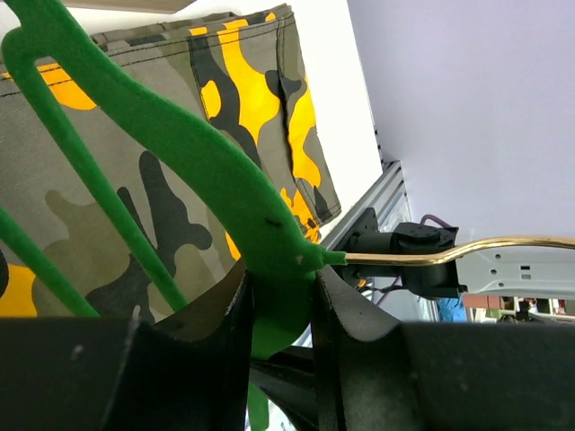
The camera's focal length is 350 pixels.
**What is the true 3D distance from the spot at pixel column 541, row 181 to the camouflage trousers at column 252, row 90?
[A] 9.3 inches
[B] 14.9 inches
[C] 5.9 inches
[D] 23.7 inches**
D

**What is the true 3D distance from the spot at pixel column 531, row 262 to the spot at pixel column 413, row 172?
[A] 29.0 inches
[B] 16.3 inches
[C] 9.1 inches**
B

**What is the true 3D distance from the spot at pixel column 211, row 176 to the spot at pixel column 90, row 248?
[A] 5.3 inches
[B] 3.1 inches**
A

**What is the true 3D distance from the spot at pixel column 89, row 283 to the spot at pixel column 347, row 347?
[A] 7.5 inches
[B] 5.2 inches
[C] 10.8 inches
[D] 15.6 inches**
A

**Let me know the depth of the camouflage trousers at column 252, row 90.
[A] 3.7 inches
[B] 2.1 inches
[C] 6.6 inches
[D] 11.9 inches**
D

**Depth reading at the spot at pixel column 413, row 172?
[A] 8.7 inches
[B] 4.7 inches
[C] 29.5 inches
[D] 16.0 inches**
C

